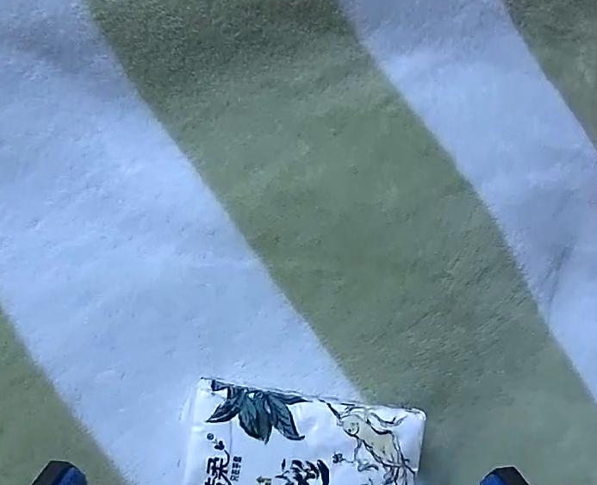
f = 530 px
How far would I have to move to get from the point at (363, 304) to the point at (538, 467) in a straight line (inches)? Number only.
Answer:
3.3
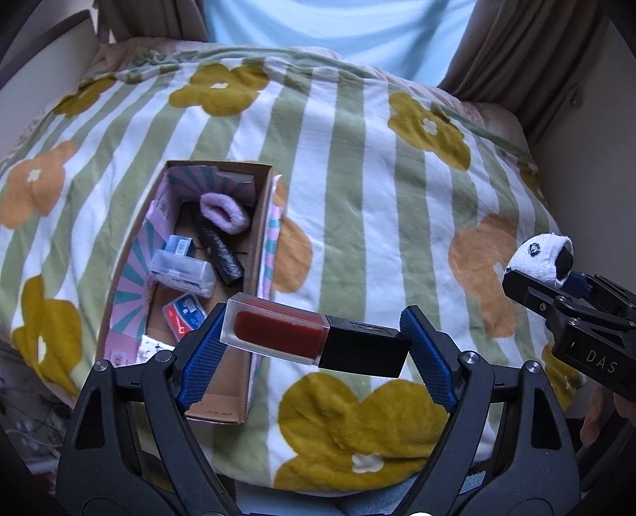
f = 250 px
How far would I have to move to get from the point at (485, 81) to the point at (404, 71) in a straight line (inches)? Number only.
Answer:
15.7
